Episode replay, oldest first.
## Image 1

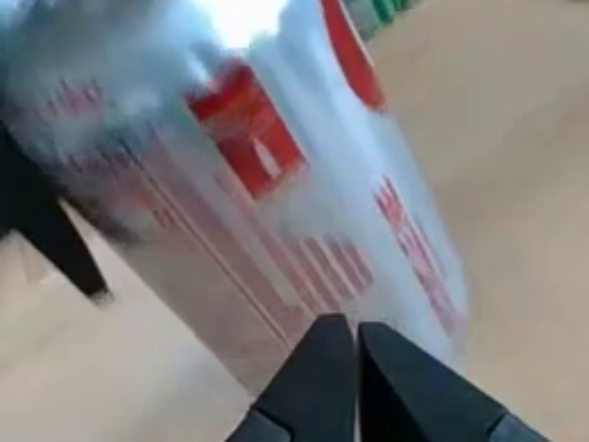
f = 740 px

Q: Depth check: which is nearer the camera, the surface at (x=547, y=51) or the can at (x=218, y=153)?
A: The closer one is the can at (x=218, y=153).
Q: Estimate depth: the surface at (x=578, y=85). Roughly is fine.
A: Looks like 241 millimetres.
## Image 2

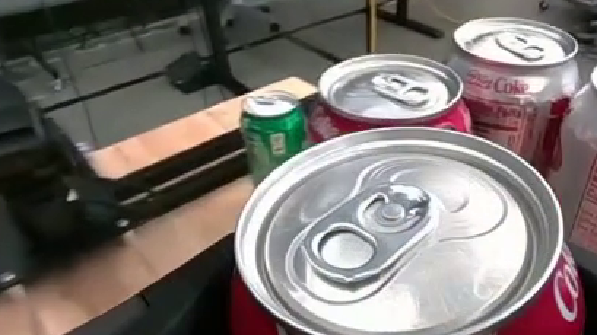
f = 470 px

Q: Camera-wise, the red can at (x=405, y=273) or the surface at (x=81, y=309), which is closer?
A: The red can at (x=405, y=273) is closest.
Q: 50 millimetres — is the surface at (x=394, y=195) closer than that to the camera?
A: Nope.
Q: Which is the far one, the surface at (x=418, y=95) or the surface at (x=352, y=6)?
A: That's the surface at (x=352, y=6).
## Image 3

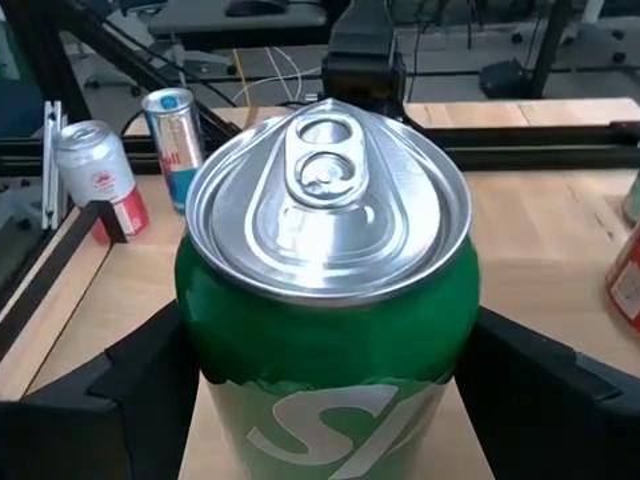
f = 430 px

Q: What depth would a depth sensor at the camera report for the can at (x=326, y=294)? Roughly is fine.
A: 65 millimetres.
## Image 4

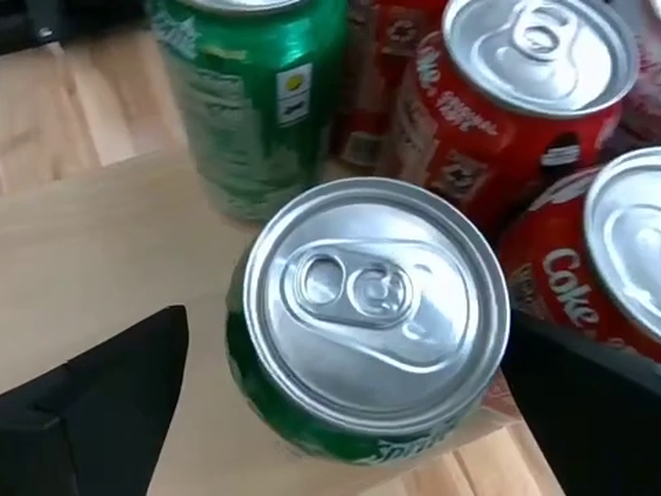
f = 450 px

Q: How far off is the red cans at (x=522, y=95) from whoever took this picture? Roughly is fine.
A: Looks like 118 millimetres.
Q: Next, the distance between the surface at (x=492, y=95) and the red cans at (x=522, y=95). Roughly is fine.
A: Around 8 millimetres, point to point.
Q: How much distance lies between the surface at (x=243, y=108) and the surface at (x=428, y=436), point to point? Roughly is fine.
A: They're about 113 millimetres apart.
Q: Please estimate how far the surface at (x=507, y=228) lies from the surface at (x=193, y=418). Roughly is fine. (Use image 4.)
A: Roughly 148 millimetres in a straight line.
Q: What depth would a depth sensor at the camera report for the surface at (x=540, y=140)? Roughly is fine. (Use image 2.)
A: I'd say 193 millimetres.
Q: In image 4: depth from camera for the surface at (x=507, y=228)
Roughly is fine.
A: I'd estimate 138 millimetres.
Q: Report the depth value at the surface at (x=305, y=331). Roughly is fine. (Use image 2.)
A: Depth: 66 millimetres.
